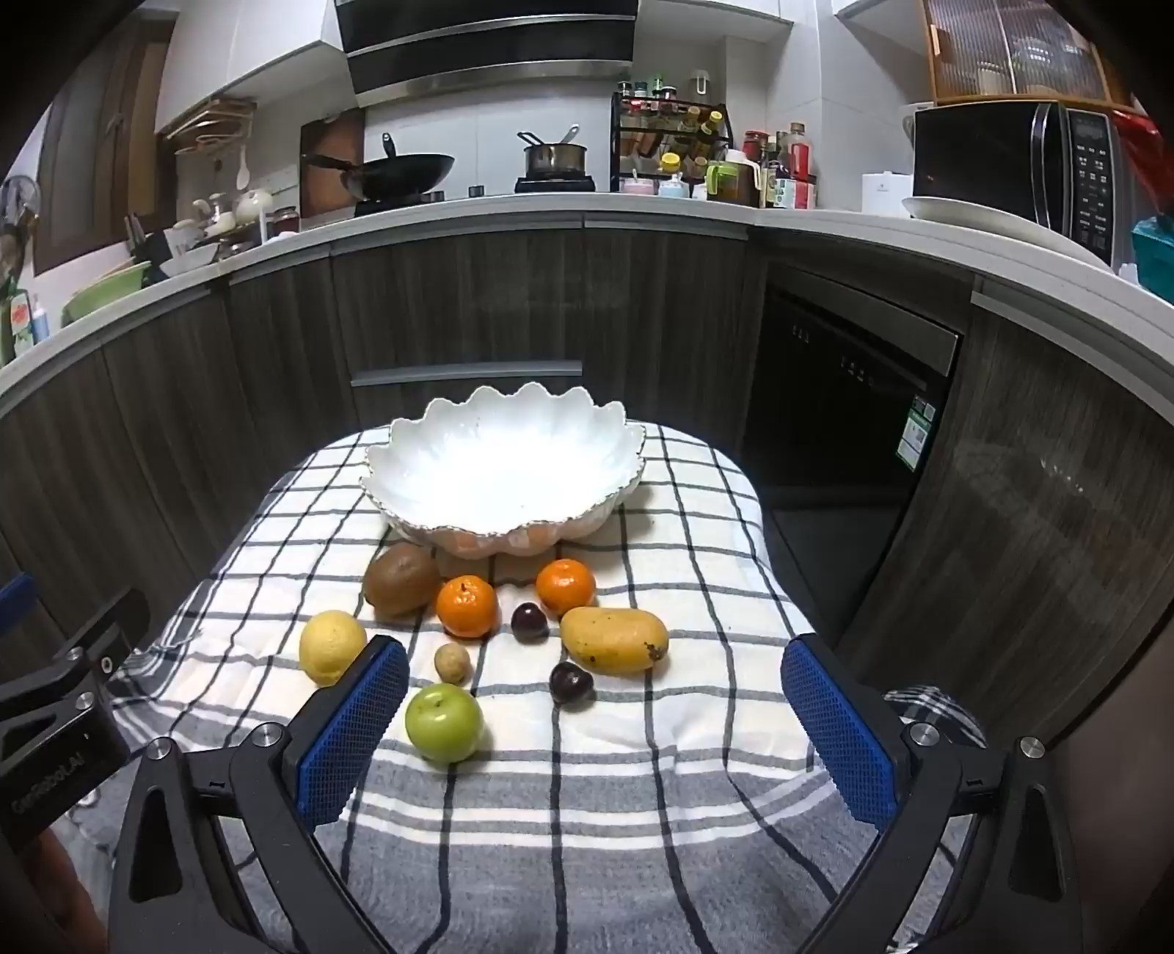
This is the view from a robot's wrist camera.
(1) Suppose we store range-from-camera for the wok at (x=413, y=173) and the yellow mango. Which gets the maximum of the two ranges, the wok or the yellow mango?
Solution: the wok
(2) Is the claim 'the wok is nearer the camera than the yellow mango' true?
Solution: no
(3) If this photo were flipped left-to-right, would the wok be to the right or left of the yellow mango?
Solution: right
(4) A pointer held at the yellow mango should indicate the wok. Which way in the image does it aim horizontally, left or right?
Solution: left
